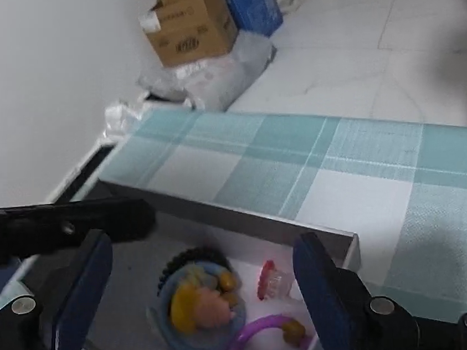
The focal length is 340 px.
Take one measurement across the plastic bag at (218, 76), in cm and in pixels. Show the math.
Real size ≈ 41.5 cm
Edges: (165, 99), (274, 53)
Apparent size = sqrt((274 - 165)^2 + (99 - 53)^2) = 118 px
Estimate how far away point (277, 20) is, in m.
1.34
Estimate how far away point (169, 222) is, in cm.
22.3
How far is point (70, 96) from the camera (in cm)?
103.1
